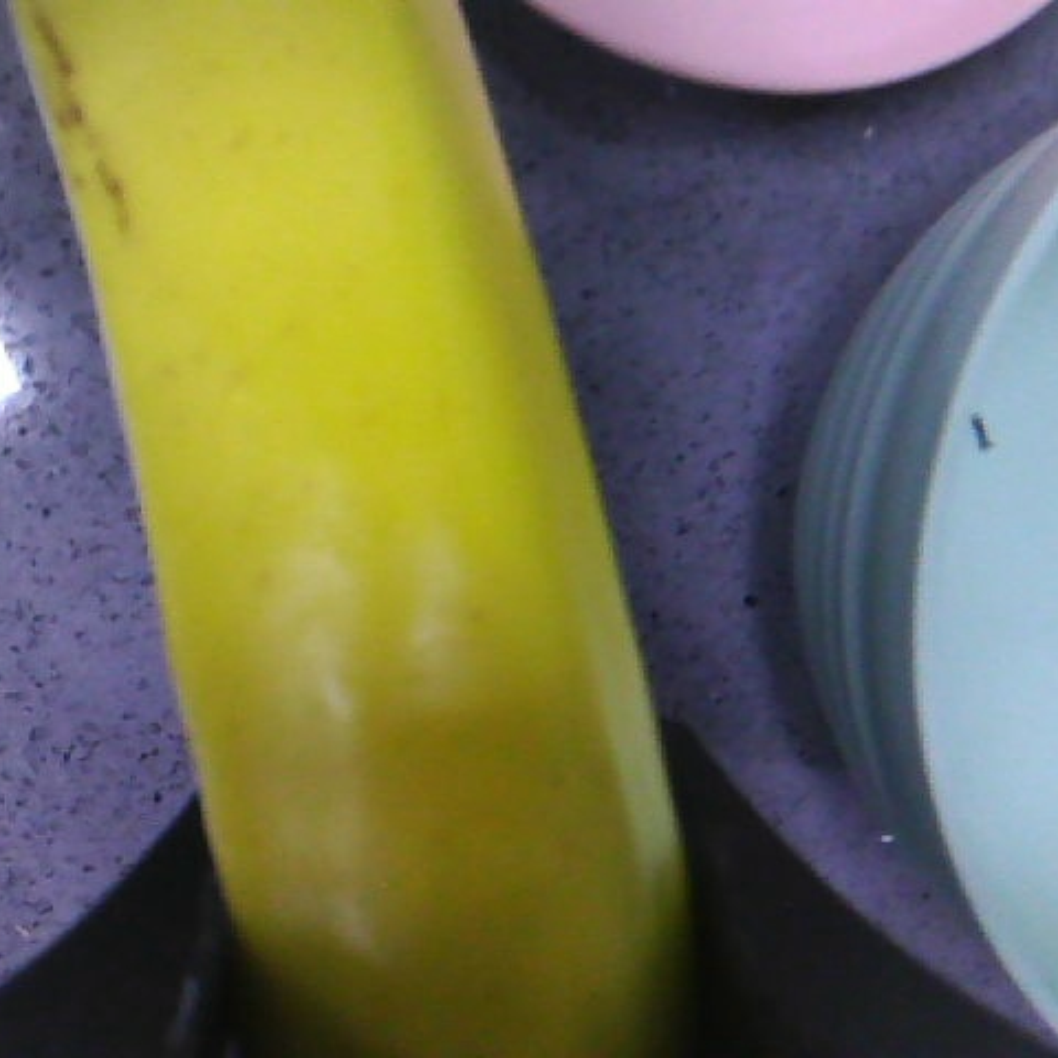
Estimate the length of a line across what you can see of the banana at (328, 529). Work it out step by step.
Real size: about 3.5 cm
Edge pixels: (158, 568), (592, 470)
Size in pixels = sqrt((592 - 158)^2 + (568 - 470)^2) = 445 px
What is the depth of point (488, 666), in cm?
7.5
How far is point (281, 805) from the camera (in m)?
0.076
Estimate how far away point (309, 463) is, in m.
0.075
